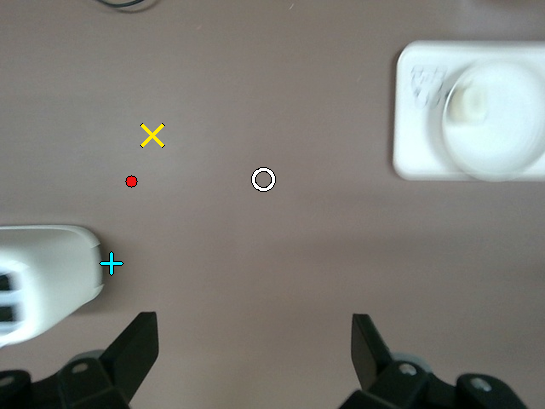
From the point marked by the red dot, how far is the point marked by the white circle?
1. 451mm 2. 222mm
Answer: 2. 222mm
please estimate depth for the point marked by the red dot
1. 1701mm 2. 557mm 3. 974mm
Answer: 2. 557mm
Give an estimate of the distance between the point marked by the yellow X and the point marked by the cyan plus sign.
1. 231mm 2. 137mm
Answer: 1. 231mm
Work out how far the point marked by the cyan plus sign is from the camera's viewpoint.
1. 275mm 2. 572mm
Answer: 2. 572mm
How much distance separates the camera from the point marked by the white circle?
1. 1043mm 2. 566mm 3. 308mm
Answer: 2. 566mm
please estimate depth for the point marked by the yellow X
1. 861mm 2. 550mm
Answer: 2. 550mm
